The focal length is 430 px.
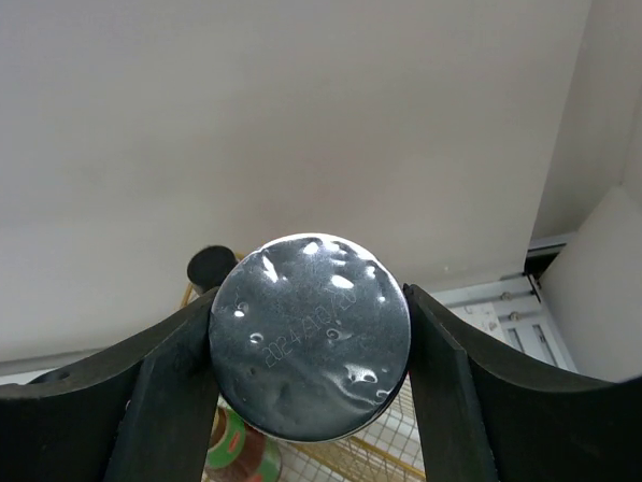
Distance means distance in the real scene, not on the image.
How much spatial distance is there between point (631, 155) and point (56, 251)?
1.929ft

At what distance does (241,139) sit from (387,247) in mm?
216

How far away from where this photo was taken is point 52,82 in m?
0.32

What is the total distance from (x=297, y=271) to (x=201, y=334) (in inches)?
1.24

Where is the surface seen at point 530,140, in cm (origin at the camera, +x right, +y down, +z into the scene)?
(19.8, -9.5, 39.4)

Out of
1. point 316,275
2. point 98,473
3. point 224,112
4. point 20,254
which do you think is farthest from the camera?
point 20,254

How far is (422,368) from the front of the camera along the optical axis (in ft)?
0.38

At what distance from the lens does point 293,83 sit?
33.7cm

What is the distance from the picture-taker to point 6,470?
0.05 meters

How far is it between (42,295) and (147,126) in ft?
0.96

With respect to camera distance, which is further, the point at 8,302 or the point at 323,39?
the point at 8,302

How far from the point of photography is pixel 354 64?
0.33 meters

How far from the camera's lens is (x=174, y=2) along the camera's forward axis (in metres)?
0.29

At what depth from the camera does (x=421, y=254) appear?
510 mm

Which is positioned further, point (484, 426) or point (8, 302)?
point (8, 302)

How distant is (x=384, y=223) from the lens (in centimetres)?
46.6

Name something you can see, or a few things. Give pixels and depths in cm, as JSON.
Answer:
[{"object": "silver-capped bottle", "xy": [309, 350], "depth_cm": 11.7}]

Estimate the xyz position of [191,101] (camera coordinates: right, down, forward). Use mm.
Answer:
(-104, -112, 344)
